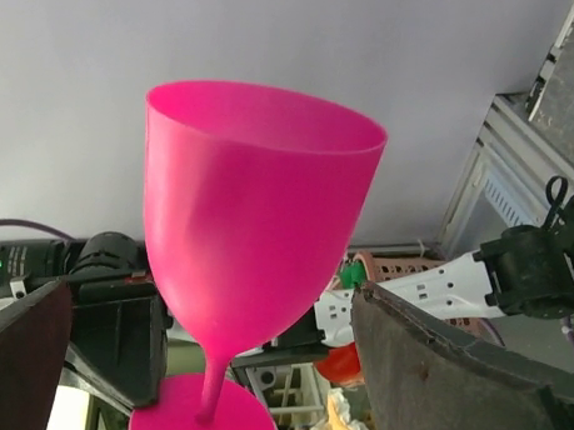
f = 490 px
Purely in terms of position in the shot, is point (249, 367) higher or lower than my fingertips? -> Lower
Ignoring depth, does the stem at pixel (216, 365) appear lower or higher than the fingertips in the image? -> Lower
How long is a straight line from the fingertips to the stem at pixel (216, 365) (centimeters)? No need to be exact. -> Roughly 7 cm
